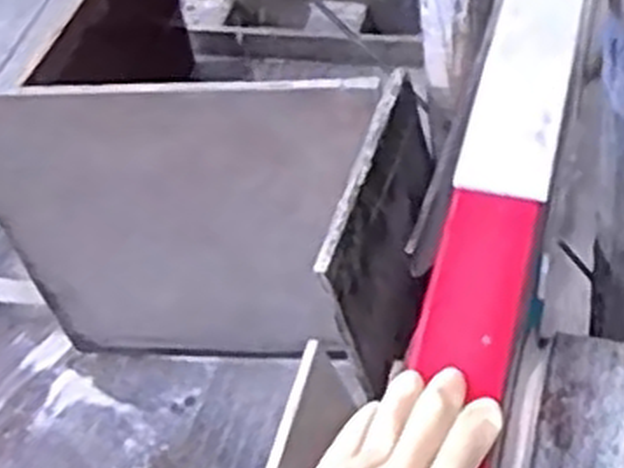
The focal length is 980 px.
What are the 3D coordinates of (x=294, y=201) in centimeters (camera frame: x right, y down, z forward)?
(-2.1, -4.2, 124.9)

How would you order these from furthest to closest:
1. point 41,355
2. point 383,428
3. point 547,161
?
point 41,355 > point 547,161 > point 383,428

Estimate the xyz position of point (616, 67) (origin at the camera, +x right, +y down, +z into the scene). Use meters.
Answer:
(0.320, -0.175, 0.994)

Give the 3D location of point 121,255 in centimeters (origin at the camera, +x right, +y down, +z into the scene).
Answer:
(-25.3, 2.7, 134.4)

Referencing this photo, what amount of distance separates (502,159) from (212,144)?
0.476m

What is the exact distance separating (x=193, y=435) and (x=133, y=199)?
398 millimetres

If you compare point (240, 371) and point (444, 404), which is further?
point (240, 371)

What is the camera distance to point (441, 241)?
754 millimetres

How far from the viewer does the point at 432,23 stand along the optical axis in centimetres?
102.7

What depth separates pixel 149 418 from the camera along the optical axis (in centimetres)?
148.4

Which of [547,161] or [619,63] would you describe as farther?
[619,63]

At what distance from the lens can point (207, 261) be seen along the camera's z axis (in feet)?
4.424

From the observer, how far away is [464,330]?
70.7 centimetres

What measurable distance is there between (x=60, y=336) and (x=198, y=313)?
0.248m

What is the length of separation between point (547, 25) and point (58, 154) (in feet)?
1.980

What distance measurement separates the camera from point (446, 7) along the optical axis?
3.308 ft

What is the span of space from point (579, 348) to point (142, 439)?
892 mm

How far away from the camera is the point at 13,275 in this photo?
1.649m

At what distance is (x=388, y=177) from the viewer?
3.432 ft

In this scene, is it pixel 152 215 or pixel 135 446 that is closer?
pixel 152 215

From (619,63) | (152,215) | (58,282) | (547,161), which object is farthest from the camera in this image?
(58,282)

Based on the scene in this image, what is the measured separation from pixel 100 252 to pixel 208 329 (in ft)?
0.705

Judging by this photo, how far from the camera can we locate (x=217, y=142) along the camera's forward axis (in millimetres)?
1167
